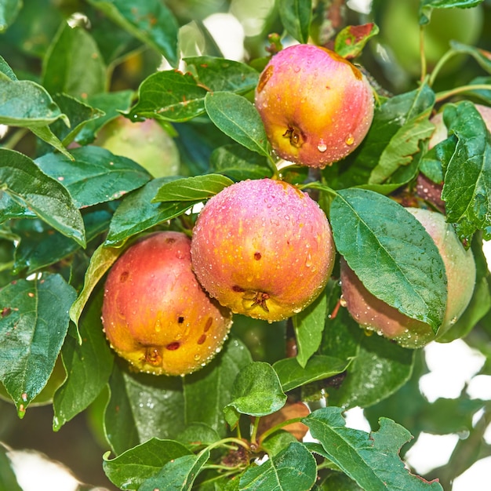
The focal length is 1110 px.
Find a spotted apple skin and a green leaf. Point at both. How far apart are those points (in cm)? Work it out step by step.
Spotted apple skin: pixel (262, 249), depth ≈ 49.8 cm
Green leaf: pixel (390, 253), depth ≈ 52.0 cm
Offset in the image plane ≈ 6.0 cm
Depth offset = 52.0 - 49.8 = 2.2 cm
Straight-line distance = √(offset in the image plane² + depth offset²) = √(6.0² + 2.2²) = 6.4 cm
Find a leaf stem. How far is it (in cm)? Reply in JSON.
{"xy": [422, 53], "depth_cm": 65.6}
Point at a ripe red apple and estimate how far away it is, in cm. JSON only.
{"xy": [161, 308], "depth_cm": 53.4}
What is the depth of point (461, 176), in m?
0.540
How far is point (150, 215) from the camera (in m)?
0.537
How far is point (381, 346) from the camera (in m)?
0.635
